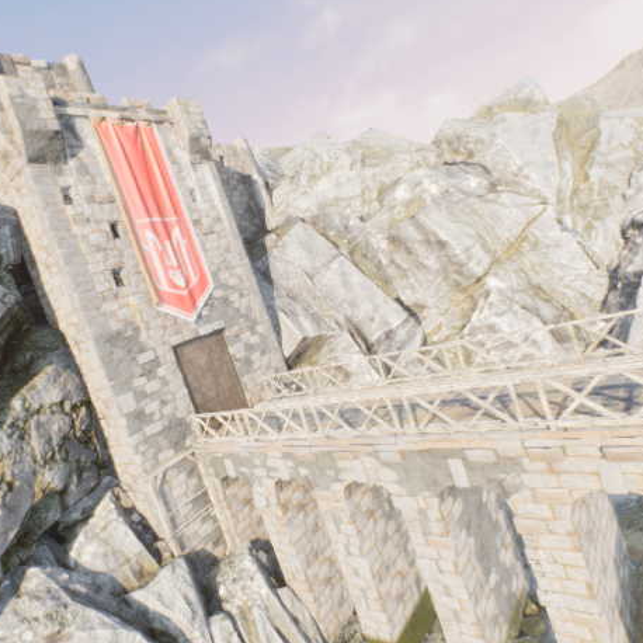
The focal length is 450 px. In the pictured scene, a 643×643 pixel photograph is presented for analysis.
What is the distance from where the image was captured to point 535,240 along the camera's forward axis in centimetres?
2626

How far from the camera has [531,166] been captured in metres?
27.6

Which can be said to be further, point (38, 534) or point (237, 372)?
point (237, 372)

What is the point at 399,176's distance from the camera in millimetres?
30557

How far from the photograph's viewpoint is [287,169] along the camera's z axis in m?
31.3

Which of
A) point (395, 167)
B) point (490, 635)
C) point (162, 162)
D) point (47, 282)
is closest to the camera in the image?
point (490, 635)

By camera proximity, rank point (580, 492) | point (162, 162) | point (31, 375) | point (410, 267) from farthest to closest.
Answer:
point (410, 267) → point (162, 162) → point (31, 375) → point (580, 492)

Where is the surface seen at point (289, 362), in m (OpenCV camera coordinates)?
(-1.79, 2.18, 23.75)

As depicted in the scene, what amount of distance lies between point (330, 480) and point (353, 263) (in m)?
15.7

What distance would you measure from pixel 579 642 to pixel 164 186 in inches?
785

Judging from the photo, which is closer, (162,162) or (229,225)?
(162,162)

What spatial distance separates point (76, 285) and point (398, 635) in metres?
15.8

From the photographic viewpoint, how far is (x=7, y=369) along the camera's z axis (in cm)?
1449

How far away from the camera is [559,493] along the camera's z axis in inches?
408

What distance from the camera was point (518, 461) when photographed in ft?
35.1

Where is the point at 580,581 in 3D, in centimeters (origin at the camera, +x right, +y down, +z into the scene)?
(564, 576, 1073)

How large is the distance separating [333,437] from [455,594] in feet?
16.9

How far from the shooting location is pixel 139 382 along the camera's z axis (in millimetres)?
16302

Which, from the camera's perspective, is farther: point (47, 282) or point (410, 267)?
point (410, 267)

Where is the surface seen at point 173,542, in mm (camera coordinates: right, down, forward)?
(-5448, 8044, 15886)

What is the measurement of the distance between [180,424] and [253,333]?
19.4ft

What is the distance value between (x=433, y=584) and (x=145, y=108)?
2095cm

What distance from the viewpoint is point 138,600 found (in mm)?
14013
